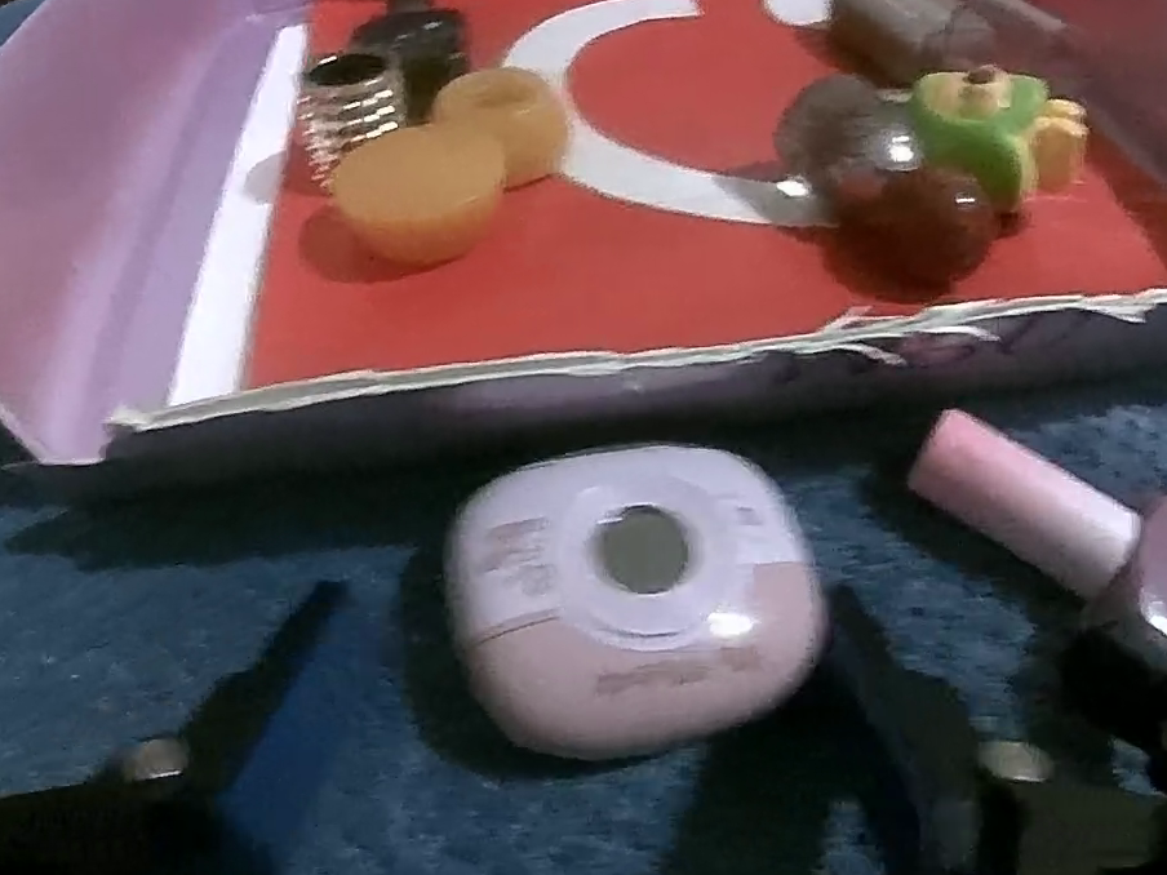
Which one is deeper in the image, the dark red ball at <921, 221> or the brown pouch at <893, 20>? brown pouch
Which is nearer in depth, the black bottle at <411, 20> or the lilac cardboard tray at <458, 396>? lilac cardboard tray
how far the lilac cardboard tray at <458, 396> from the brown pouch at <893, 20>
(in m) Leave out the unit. 0.205
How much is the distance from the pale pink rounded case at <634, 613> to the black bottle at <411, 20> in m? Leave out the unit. 0.186
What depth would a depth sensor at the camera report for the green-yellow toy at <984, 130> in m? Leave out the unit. 0.163
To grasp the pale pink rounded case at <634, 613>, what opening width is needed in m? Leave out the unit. 0.051
